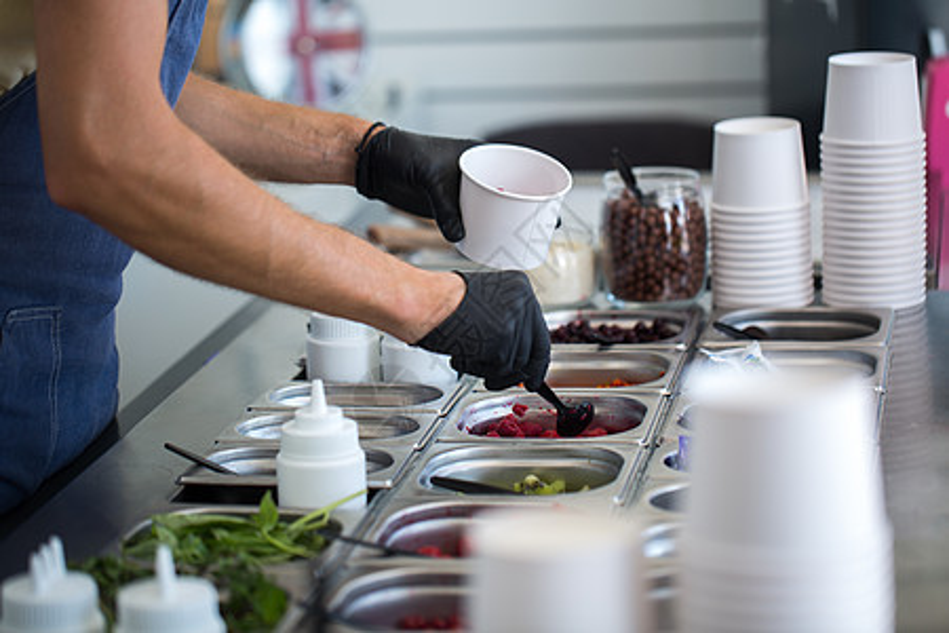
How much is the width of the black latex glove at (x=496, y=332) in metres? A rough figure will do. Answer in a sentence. The estimated width of the black latex glove at (x=496, y=332) is 0.1 m.
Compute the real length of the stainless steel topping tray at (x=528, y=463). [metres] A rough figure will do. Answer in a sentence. The estimate for the length of the stainless steel topping tray at (x=528, y=463) is 0.2 m.
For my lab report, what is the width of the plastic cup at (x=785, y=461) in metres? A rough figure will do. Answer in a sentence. The plastic cup at (x=785, y=461) measures 0.1 m across.
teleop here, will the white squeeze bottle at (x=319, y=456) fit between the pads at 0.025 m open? no
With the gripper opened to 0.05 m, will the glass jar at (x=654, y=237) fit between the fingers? no
